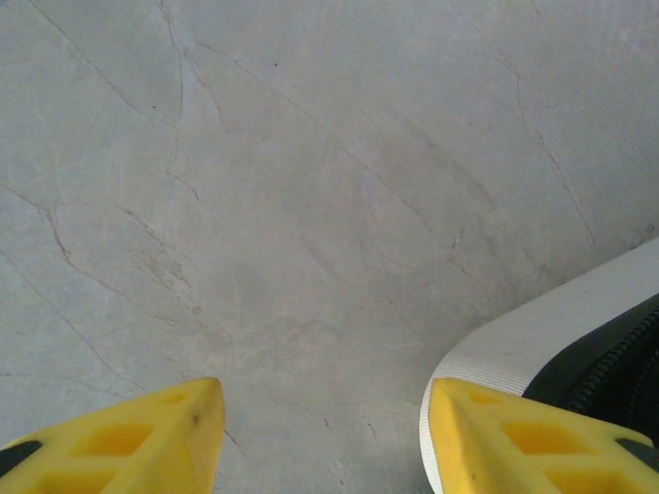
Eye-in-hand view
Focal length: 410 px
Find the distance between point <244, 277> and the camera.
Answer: It's roughly 18.0 centimeters from the lens.
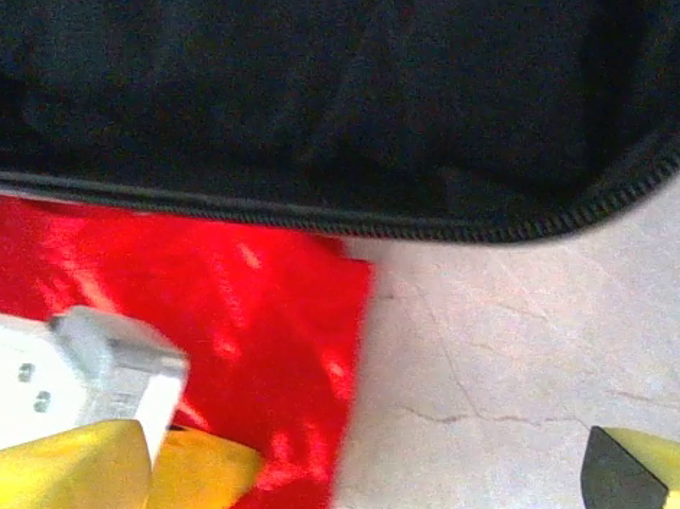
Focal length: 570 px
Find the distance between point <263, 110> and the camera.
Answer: It's roughly 21.7 centimeters from the lens.
